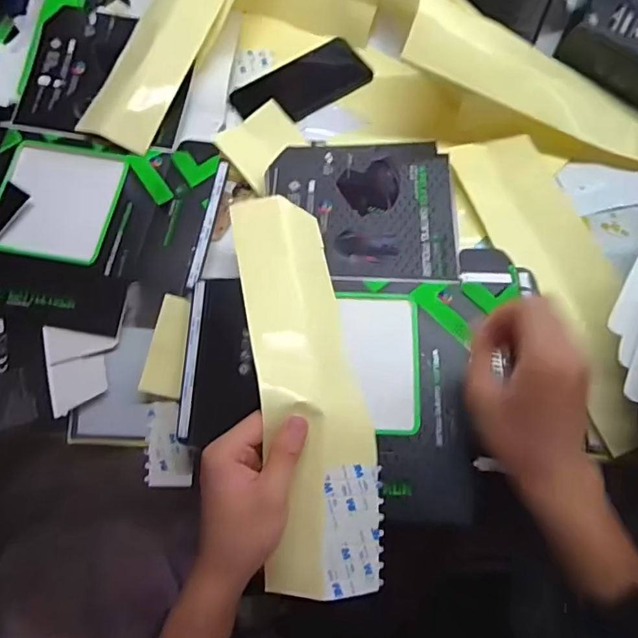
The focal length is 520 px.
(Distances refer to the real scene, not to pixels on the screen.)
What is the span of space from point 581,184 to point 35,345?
0.59m

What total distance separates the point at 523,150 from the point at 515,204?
60 mm

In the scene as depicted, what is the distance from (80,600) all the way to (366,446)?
0.80m

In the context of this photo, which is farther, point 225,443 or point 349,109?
point 349,109

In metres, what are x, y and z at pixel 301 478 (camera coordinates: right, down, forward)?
(-0.013, 0.120, 0.389)

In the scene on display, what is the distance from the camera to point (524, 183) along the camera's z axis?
1.819 feet

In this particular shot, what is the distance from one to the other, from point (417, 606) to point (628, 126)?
2.181ft

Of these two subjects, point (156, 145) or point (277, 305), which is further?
point (156, 145)

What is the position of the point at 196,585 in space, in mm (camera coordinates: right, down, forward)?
(-83, 182, 353)

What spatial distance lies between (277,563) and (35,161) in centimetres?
46.6

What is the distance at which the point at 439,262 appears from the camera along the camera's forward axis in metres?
0.49

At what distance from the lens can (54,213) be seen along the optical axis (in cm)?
52.8

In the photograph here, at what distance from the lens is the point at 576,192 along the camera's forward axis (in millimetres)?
561

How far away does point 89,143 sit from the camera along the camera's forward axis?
558 mm

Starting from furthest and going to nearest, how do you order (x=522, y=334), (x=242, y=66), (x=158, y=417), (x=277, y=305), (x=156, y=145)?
(x=242, y=66), (x=156, y=145), (x=158, y=417), (x=277, y=305), (x=522, y=334)

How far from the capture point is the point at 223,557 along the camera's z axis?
34.9cm

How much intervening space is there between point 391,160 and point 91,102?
1.110 feet

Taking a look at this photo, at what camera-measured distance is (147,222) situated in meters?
0.53

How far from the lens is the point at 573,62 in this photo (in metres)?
0.58

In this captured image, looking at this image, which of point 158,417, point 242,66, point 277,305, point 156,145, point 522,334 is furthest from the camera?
point 242,66

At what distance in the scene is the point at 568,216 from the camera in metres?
0.54

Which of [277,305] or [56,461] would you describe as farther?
[56,461]

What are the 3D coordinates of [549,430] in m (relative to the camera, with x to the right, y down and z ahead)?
(0.149, 0.072, 0.335)
